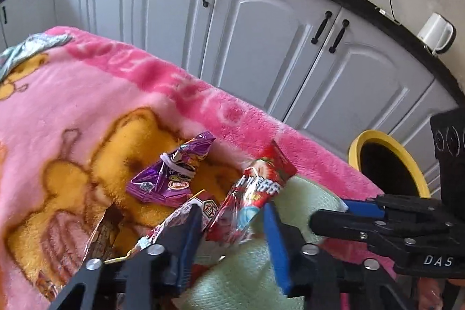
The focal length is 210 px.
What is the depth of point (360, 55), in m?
0.50
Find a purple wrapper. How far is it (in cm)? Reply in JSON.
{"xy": [164, 183], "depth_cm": 15.0}
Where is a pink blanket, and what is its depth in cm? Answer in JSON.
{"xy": [92, 109], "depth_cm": 18.8}
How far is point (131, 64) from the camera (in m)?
0.24
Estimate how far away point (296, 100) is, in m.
0.73
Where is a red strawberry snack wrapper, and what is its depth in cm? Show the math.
Position in the image: (267, 175)
Edges: (227, 195), (254, 216)
Apparent span = sqrt((254 - 227)^2 + (216 - 195)^2) = 34 px
True span: about 2.0 cm
Depth = focal length * true span / apparent span = 210 * 2.0 / 34 = 12.4 cm
